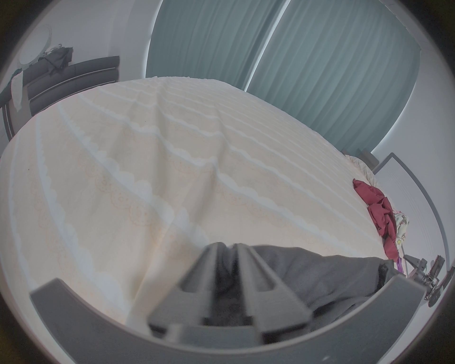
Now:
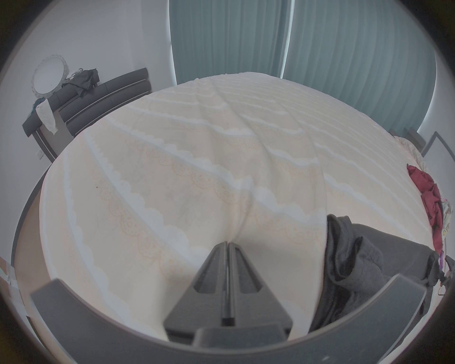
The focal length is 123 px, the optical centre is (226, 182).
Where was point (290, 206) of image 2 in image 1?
[156, 201]
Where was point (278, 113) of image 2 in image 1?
[207, 117]
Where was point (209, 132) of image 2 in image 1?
[124, 128]
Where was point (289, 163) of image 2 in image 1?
[183, 162]
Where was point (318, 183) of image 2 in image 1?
[206, 183]
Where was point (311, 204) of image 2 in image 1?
[184, 202]
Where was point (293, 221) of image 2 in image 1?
[152, 216]
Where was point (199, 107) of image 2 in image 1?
[133, 104]
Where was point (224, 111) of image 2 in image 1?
[151, 110]
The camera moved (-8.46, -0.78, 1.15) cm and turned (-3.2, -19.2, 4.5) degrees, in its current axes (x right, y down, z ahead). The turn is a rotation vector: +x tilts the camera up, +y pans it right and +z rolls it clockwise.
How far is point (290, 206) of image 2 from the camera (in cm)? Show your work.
Same point in image 1: (156, 201)
Lens distortion: too large to triangulate
Estimated depth ~ 10.5 cm
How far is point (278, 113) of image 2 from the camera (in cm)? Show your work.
Same point in image 1: (207, 117)
Lens distortion: too large to triangulate
Estimated depth ~ 23.9 cm
